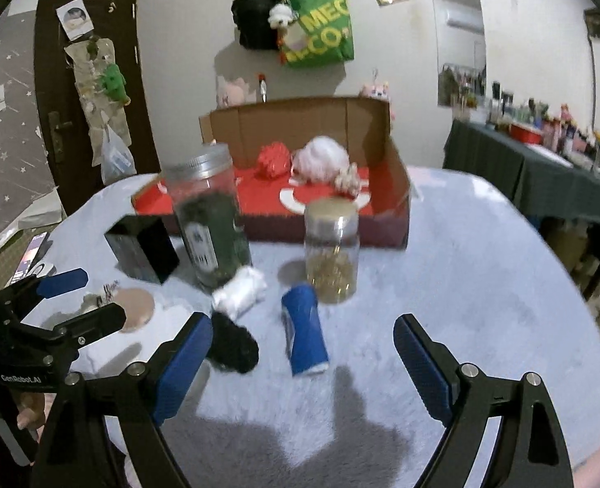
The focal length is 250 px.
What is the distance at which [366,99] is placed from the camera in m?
0.387

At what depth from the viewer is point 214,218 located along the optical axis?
0.184 m

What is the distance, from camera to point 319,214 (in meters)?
0.178

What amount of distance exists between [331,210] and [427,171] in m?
0.372

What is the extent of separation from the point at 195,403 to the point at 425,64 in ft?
4.761

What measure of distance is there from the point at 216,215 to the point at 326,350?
0.126 metres

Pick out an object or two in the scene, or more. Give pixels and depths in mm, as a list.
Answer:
- red puff [271, 160]: 425 mm
- blue rolled cloth [305, 333]: 168 mm
- white puff [322, 158]: 385 mm
- cardboard box [380, 120]: 403 mm

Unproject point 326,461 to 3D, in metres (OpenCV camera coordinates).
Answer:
(0.015, 0.123, 0.104)

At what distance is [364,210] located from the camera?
0.326 meters

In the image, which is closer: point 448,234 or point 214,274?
point 214,274

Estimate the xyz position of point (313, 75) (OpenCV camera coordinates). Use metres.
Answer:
(0.069, -0.856, 1.088)

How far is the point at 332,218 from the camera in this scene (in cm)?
17.3

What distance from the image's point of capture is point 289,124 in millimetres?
447

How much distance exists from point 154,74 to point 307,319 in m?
1.780

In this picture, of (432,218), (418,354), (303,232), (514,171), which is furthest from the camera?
(514,171)

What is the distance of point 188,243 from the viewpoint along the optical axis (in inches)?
7.68

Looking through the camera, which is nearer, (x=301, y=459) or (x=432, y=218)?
(x=301, y=459)

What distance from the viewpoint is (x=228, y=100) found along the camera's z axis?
1.144m
